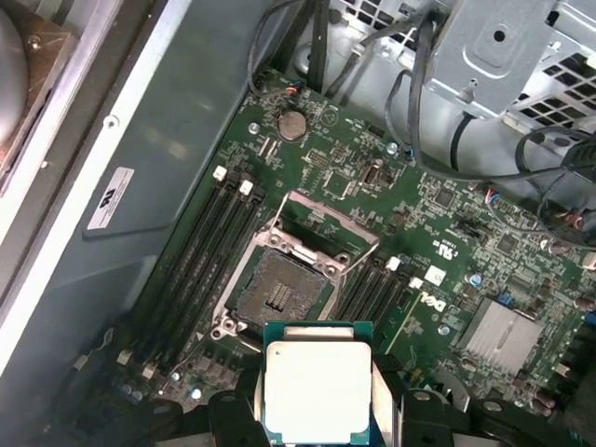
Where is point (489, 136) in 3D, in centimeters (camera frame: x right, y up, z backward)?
(14.8, 7.1, -28.3)

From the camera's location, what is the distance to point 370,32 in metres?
0.277

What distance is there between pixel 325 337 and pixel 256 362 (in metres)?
0.029

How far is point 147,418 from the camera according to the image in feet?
0.316

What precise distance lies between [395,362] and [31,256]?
0.437 feet

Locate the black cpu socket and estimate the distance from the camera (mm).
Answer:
[280, 293], 272 mm

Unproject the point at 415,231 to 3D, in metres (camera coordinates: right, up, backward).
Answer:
(0.088, -0.002, -0.274)

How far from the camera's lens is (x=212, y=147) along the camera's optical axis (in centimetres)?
26.2

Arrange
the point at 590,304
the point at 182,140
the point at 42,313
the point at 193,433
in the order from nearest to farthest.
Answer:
1. the point at 193,433
2. the point at 42,313
3. the point at 182,140
4. the point at 590,304

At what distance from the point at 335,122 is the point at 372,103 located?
1.47 inches

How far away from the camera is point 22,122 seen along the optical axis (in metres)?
0.286

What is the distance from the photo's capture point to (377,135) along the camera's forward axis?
0.264 meters

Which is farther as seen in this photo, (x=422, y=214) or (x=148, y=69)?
(x=422, y=214)

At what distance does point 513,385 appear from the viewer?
0.915ft

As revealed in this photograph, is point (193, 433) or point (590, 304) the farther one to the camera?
point (590, 304)

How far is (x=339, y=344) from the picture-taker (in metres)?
0.144

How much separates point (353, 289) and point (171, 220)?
0.459ft

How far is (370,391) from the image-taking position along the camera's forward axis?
0.145 meters
